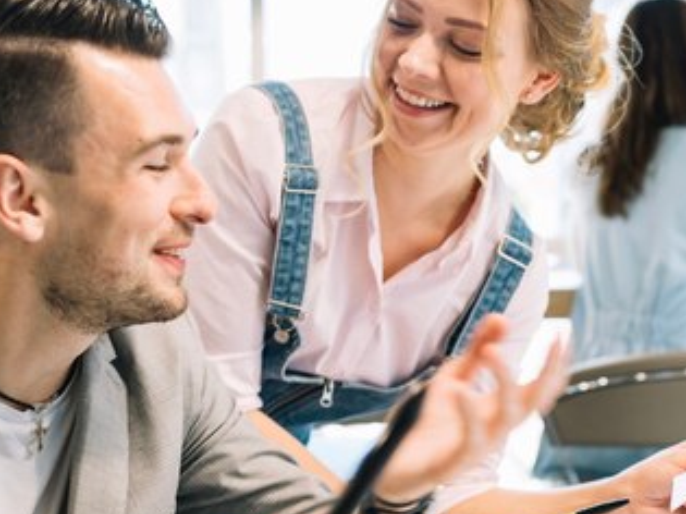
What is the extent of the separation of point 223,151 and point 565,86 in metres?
0.52

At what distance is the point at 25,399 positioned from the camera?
1.19 metres

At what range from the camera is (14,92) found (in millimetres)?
1169

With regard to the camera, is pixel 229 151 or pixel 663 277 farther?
pixel 663 277

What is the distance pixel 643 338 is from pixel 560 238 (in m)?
2.11

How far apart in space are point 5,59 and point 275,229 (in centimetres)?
56

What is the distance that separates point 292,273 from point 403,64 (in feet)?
1.05

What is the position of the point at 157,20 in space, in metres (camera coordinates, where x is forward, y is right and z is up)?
(1.31, -0.20, 0.25)

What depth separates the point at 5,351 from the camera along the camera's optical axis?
3.82ft

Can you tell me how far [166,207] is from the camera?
1.20 meters

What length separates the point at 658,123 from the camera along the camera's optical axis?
110 inches

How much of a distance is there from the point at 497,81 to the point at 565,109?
0.28 meters

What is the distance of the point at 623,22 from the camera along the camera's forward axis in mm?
2626

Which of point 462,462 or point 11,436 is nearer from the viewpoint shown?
point 462,462

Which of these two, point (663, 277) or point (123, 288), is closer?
point (123, 288)

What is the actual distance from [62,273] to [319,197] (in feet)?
1.86

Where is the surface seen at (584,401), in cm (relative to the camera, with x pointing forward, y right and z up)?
(227, 46, -27)

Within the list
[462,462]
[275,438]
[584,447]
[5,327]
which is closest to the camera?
[462,462]

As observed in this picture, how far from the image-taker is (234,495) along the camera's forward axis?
4.43ft

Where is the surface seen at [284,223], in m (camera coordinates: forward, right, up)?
(1.66, -0.08, 0.05)

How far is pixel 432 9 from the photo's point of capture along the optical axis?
1.60 metres

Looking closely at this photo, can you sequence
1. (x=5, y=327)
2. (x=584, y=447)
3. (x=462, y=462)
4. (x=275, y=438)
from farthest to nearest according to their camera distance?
(x=584, y=447) > (x=275, y=438) > (x=5, y=327) > (x=462, y=462)

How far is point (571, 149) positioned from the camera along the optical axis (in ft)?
14.2
